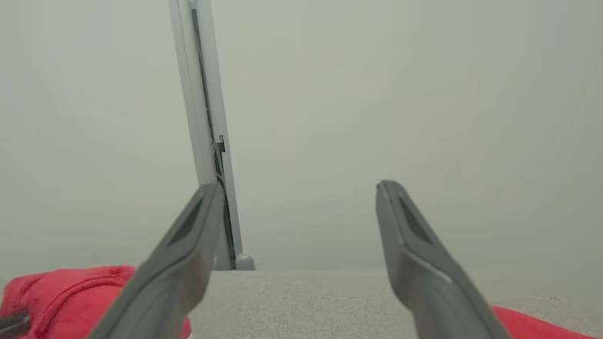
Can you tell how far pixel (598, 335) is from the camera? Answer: I'd say 34.3 centimetres.
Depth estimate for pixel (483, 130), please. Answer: About 65.2 centimetres from the camera.
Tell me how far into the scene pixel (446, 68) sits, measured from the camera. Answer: It's 63.4 centimetres away.
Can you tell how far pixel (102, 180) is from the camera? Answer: 76.2 centimetres.
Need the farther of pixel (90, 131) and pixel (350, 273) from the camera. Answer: The more distant is pixel (90, 131).
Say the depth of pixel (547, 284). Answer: Roughly 42.8 centimetres.
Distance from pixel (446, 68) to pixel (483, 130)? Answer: That's roughly 12.5 centimetres.
